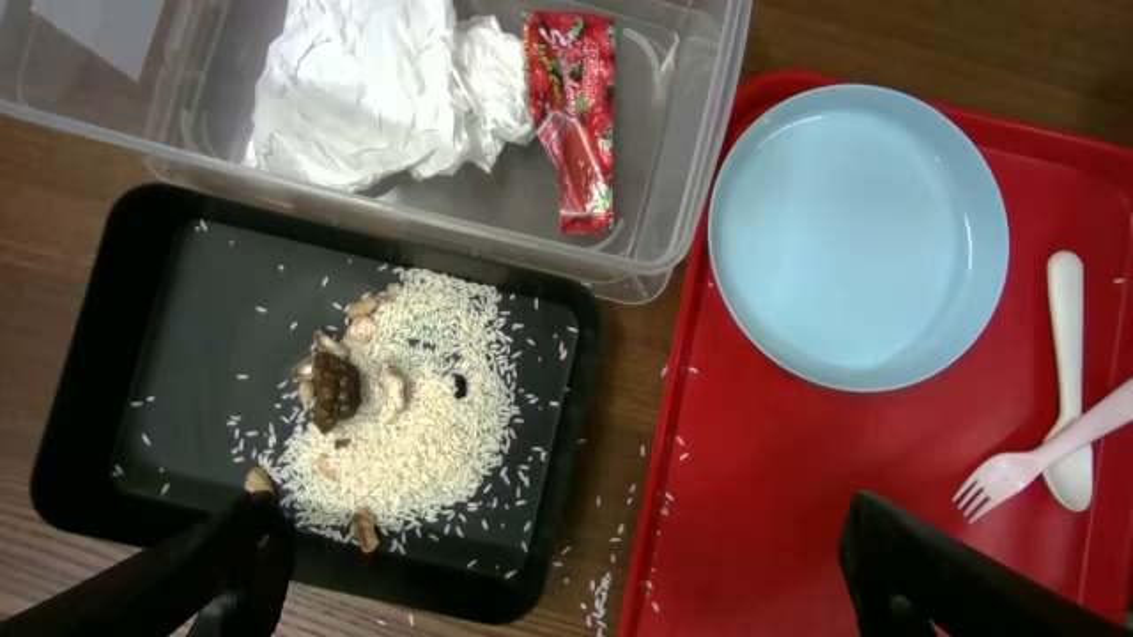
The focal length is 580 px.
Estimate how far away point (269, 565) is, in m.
0.089
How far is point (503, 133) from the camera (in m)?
0.330
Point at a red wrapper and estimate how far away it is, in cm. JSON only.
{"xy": [569, 38], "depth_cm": 34.0}
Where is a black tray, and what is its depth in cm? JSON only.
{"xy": [174, 333], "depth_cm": 33.4}
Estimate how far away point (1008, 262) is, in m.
0.342
